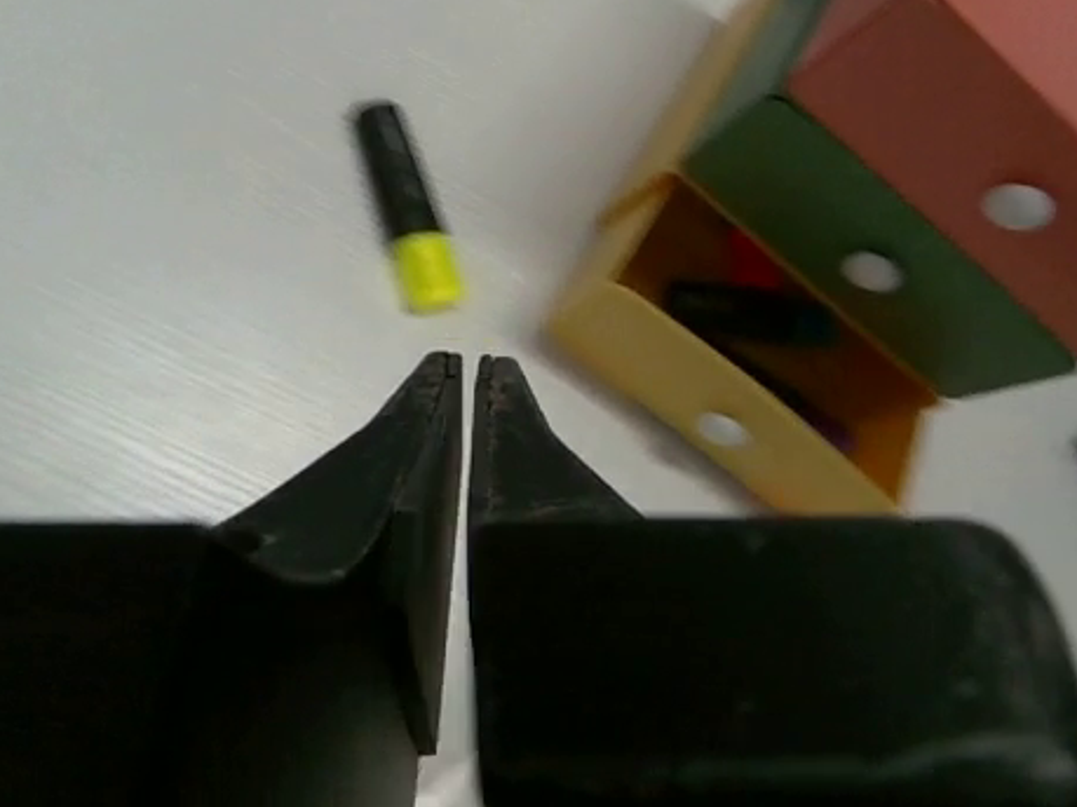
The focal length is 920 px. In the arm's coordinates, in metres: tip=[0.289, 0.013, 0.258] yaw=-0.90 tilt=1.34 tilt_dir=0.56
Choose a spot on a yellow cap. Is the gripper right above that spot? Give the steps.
Yellow cap: pixel (430, 275)
Where the gripper would land: (200, 554)
Error right in the picture ≈ 0.081 m
Error up in the picture ≈ 0.127 m
Picture right, in the arm's axes = (cos(yaw), sin(yaw)) = (cos(-0.90), sin(-0.90)) = (0.622, -0.783)
Picture up, in the arm's axes = (-sin(yaw), cos(yaw)) = (0.783, 0.622)
Move = error right × picture right + error up × picture up = 0.081 × (0.622, -0.783) + 0.127 × (0.783, 0.622) = (0.150, 0.016) m
Goal = tip + move = (0.289, 0.013) + (0.150, 0.016) = (0.439, 0.029) m
Length of the move = √(0.150² + 0.016²) = 0.151 m
Lined up (within 0.02 m)? 0.151 ≥ 0.02, so no
